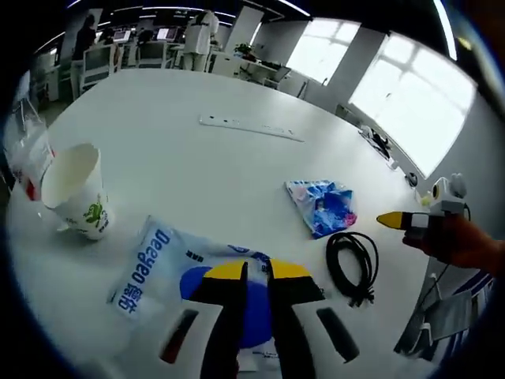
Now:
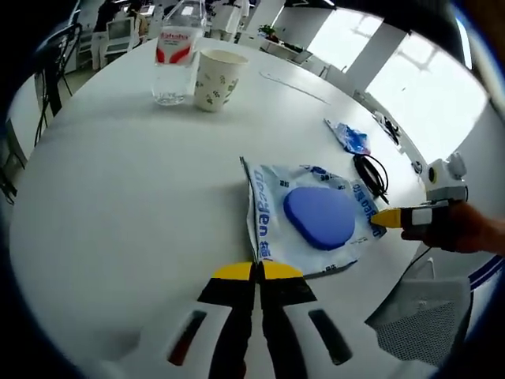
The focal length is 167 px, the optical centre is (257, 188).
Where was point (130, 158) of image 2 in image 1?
out of view
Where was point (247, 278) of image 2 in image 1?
on the gripper
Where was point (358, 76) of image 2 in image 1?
[340, 87]
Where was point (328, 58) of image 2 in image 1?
[308, 72]
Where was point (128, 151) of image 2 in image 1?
out of view
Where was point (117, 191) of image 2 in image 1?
out of view
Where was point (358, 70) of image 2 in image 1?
[339, 81]
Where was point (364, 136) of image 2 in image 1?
[349, 193]
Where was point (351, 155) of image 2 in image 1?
[324, 242]
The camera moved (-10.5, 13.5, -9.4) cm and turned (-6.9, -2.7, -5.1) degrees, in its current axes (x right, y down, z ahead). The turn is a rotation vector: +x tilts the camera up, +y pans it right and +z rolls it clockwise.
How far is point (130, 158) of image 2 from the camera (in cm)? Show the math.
In image 1: out of view, so can't triangulate
Depth by eye ≈ 12.9 cm
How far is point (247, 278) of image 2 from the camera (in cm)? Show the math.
In image 1: it moves with the camera, so can't triangulate
Depth by eye ≈ 8.5 cm
